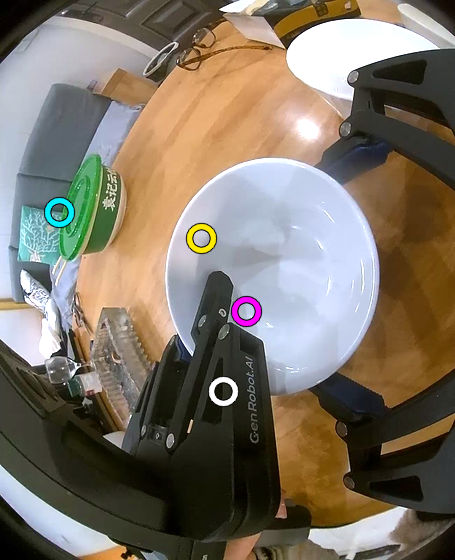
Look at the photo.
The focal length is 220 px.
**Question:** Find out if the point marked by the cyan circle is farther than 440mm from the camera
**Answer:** yes

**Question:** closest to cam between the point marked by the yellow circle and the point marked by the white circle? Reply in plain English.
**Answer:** Between the point marked by the white circle and the point marked by the yellow circle, the nearer to the camera turns out to be the point marked by the white circle.

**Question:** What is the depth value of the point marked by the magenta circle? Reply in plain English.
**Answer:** In camera coordinates, the point marked by the magenta circle has a depth of 146mm.

